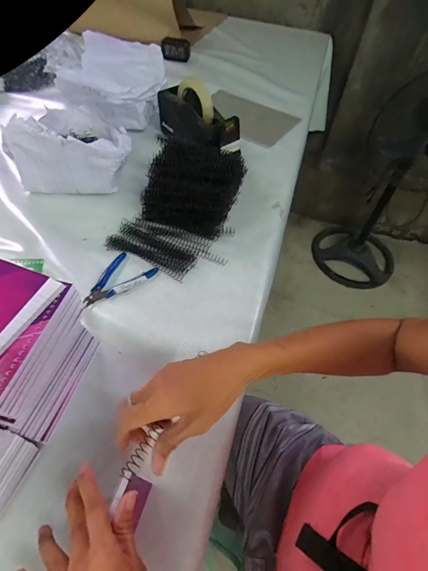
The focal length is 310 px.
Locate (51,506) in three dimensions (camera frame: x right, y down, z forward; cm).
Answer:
(-16.7, 22.8, 32.4)

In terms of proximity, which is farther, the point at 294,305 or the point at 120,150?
the point at 294,305

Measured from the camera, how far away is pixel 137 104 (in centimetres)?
68.4

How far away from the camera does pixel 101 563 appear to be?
21.6cm

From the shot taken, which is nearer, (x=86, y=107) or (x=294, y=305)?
(x=86, y=107)

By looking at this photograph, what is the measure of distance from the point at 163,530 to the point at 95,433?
123 mm

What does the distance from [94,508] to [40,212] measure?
514 mm

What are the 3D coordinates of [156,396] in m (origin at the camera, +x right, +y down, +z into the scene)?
(-0.050, 0.097, 0.276)

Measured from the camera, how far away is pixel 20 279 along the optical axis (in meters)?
0.319

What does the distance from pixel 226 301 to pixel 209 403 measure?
8.41 inches

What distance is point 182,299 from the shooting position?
484mm

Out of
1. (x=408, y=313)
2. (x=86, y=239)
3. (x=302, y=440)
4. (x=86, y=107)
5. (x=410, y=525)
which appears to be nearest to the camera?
(x=410, y=525)

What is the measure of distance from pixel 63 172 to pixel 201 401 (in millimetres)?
495

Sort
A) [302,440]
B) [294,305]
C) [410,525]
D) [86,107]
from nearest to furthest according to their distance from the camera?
[410,525] → [302,440] → [86,107] → [294,305]

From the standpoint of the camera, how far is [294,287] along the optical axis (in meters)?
1.432

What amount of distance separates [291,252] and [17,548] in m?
1.517

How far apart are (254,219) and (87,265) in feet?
1.002

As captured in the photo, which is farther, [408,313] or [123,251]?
[408,313]

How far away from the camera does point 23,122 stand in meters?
0.525

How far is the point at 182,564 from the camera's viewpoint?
12.02 inches

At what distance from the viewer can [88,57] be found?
0.754 m

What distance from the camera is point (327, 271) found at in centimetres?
166.6

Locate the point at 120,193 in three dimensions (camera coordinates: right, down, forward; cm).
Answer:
(-18.4, -18.1, 62.0)
